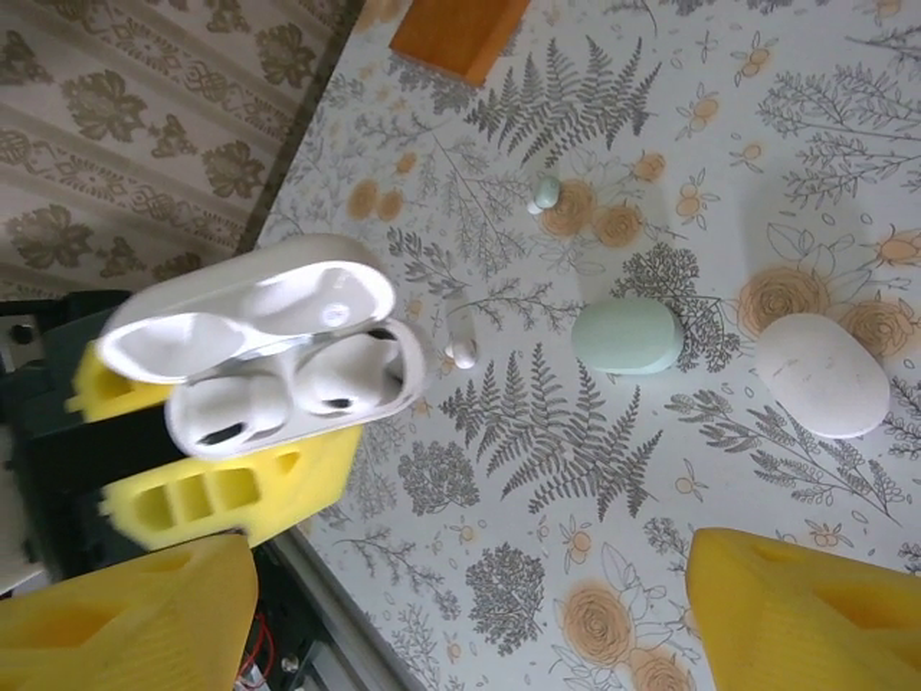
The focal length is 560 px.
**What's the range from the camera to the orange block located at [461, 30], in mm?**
It's about 456 millimeters away.

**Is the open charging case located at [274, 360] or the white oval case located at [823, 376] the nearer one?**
The open charging case is nearer the lens.

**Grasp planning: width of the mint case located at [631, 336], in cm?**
I'd say 4.1 centimeters.

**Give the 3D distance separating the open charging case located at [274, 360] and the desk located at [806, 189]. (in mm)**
My estimate is 285 millimeters.

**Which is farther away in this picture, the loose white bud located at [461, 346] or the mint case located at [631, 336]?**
The loose white bud is the farther one.

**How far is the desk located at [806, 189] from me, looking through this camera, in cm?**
Somewhere near 28.6 centimeters.

